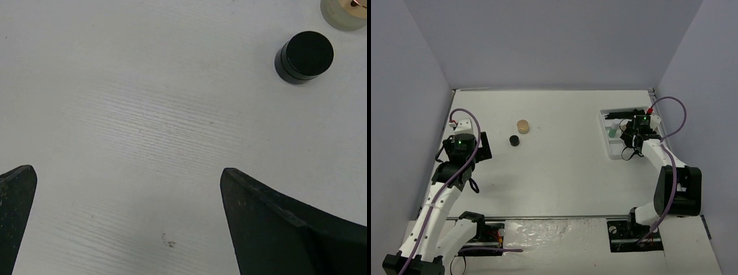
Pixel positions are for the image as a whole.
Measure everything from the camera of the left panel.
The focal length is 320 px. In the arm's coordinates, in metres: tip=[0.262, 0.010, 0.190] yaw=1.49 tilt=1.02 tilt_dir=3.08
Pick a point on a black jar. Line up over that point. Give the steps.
Black jar: pixel (304, 56)
Going straight down, the gripper lands at: (140, 178)
Gap right in the image ≈ 0.156 m
Gap up in the image ≈ 0.114 m
Image right, in the arm's axes = (cos(yaw), sin(yaw)) = (cos(1.49), sin(1.49)) = (0.081, 0.997)
Image up, in the arm's axes = (-sin(yaw), cos(yaw)) = (-0.997, 0.081)
Move = gap right * image right + gap up * image up = 0.156 * (0.081, 0.997) + 0.114 * (-0.997, 0.081) = (-0.101, 0.165) m
Goal = tip + move = (0.262, 0.010) + (-0.101, 0.165) = (0.161, 0.175) m
Length of the move = sqrt((-0.101)^2 + 0.165^2) = 0.193 m
Already lined up (within 0.02 m)? 0.193 >= 0.02, so no
